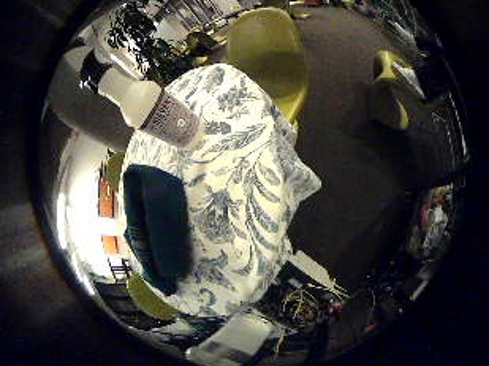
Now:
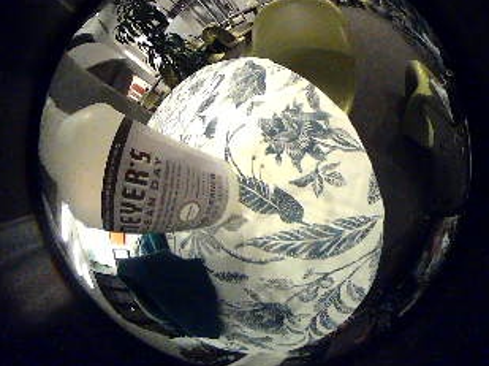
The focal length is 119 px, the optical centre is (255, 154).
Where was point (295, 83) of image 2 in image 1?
[236, 76]
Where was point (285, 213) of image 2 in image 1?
[223, 130]
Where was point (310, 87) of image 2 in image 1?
[243, 77]
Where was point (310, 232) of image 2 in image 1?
[234, 136]
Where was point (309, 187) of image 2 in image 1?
[234, 117]
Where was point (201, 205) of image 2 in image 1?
[186, 121]
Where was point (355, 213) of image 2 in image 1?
[254, 123]
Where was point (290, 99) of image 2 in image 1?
[232, 84]
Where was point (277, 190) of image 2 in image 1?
[221, 122]
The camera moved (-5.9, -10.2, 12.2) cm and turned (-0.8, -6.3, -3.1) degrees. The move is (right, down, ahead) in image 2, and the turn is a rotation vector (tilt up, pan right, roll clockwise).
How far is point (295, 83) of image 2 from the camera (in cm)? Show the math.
In image 1: (236, 76)
Lens distortion: too large to triangulate
Depth by eye ~ 14.0 cm
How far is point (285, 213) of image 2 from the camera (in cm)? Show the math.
In image 1: (223, 130)
Lens distortion: too large to triangulate
Depth by eye ~ 9.9 cm
